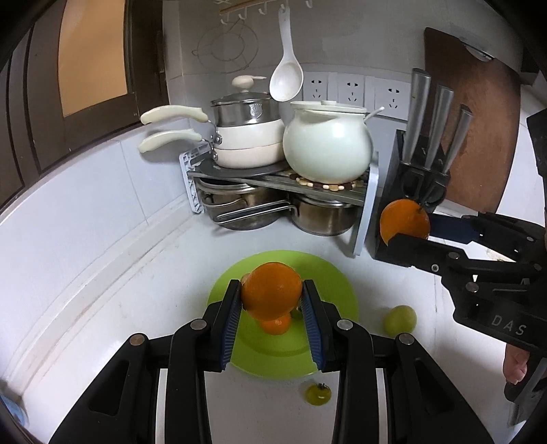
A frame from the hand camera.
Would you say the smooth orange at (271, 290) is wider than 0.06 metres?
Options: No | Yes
No
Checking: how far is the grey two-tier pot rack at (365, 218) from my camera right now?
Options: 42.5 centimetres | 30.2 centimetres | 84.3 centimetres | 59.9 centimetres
30.2 centimetres
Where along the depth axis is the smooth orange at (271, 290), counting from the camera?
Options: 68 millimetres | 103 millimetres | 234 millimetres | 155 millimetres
103 millimetres
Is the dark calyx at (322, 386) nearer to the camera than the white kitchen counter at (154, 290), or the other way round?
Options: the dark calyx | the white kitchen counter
the dark calyx
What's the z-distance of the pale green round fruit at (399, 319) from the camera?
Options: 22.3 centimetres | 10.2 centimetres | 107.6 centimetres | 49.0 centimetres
22.3 centimetres
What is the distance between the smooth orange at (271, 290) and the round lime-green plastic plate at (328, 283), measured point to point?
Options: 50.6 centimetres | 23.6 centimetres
23.6 centimetres
